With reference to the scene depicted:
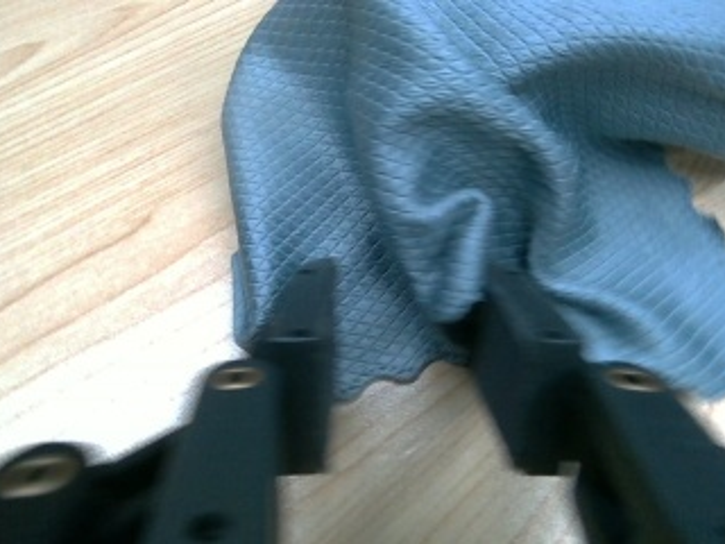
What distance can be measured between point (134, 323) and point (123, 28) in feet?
0.392

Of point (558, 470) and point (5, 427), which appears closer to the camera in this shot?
point (558, 470)

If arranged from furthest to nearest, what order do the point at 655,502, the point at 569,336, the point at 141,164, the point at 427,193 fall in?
1. the point at 141,164
2. the point at 427,193
3. the point at 569,336
4. the point at 655,502

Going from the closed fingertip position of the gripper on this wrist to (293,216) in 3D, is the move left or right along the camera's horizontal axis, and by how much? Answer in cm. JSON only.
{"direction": "left", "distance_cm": 2.2}

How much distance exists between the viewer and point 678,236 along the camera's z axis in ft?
0.344

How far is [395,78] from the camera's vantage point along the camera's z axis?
0.283ft

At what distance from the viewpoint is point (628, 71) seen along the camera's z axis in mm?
90

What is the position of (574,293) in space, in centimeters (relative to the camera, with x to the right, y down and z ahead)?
(4.1, 0.4, 9.7)

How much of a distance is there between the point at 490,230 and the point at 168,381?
7.6 centimetres

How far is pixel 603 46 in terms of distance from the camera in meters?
0.085

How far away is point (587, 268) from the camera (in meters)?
0.100

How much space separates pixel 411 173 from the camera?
8.9 centimetres

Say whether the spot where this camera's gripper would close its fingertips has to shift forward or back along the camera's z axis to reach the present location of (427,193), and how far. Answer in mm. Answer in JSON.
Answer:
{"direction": "back", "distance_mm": 22}

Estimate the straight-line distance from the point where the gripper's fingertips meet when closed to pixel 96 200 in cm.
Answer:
8.8

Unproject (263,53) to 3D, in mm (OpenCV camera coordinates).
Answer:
(-22, -48, 107)

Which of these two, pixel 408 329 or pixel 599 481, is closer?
pixel 599 481

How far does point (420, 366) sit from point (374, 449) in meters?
0.021

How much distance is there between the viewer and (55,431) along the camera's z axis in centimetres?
10.3

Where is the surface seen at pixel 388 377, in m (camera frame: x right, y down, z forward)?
(0.005, 0.021, 0.097)

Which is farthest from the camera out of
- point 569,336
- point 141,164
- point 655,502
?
point 141,164

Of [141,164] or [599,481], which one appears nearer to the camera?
[599,481]

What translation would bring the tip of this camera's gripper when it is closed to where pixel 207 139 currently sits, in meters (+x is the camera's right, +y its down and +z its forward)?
(-0.054, -0.047, 0.032)

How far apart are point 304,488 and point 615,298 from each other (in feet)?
0.235

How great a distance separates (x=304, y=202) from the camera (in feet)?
0.330

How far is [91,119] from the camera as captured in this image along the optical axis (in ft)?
0.494

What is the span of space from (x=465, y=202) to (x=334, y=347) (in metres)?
0.036
